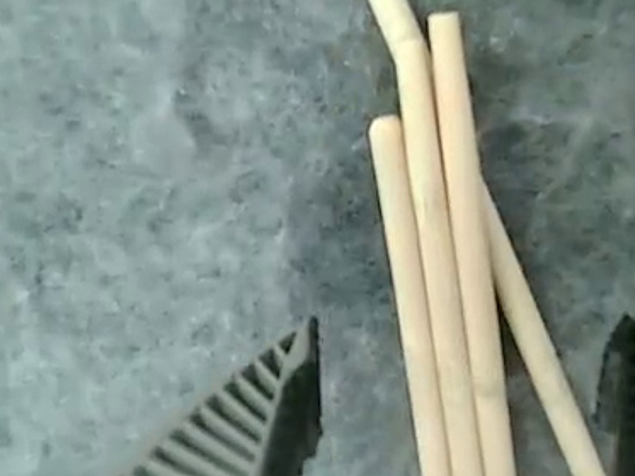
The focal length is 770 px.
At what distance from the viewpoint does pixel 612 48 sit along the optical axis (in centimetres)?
12.9

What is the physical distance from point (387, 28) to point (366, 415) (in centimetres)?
7.0

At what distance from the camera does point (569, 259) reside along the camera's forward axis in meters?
0.137

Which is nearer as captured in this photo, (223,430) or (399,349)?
(223,430)

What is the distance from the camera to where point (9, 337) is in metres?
0.143

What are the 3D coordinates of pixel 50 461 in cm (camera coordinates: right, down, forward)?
(-4.9, 4.1, 14.7)

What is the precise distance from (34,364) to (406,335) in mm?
67

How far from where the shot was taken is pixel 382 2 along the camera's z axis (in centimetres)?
12.6

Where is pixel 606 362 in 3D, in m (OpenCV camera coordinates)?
(0.044, 0.019, 0.114)

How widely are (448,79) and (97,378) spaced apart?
0.269 ft

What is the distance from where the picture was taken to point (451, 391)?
13.5 cm

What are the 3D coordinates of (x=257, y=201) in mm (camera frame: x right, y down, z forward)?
(-10, -6, 136)

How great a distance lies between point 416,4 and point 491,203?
36 mm

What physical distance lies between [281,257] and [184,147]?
0.084 feet

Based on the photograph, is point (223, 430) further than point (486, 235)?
No

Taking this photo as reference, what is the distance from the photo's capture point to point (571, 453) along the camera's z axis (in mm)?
141

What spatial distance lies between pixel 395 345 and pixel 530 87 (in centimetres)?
5.2

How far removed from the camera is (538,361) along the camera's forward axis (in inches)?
5.41

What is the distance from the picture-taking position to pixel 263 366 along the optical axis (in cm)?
11.5

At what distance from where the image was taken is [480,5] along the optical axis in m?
0.128

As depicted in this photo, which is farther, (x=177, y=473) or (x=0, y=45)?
(x=0, y=45)
